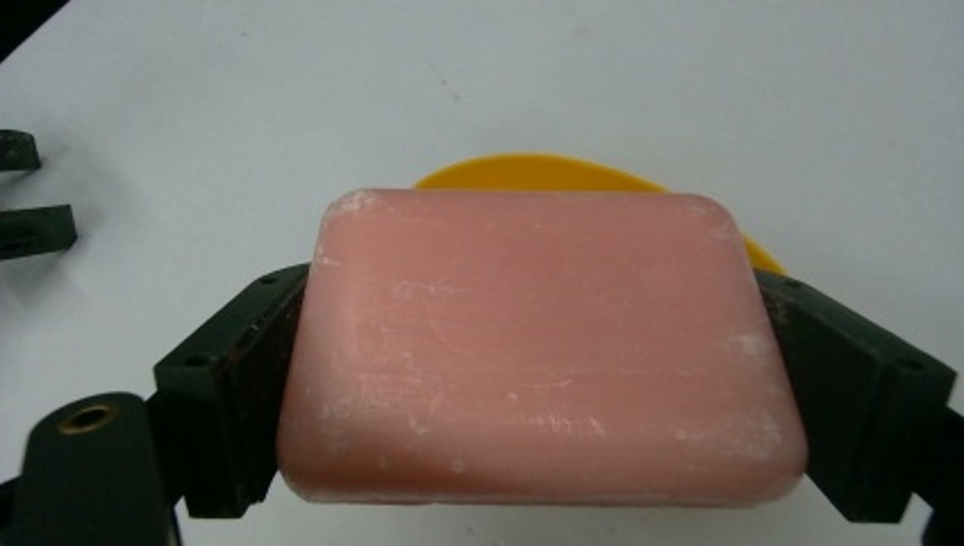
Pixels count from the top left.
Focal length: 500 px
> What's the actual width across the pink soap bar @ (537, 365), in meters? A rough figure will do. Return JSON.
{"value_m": 0.05}
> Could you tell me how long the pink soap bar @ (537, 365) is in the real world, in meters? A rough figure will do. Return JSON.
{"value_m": 0.07}
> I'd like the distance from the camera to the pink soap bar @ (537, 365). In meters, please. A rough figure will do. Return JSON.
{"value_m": 0.07}
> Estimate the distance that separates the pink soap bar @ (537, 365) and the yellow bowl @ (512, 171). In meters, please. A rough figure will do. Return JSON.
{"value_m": 0.10}
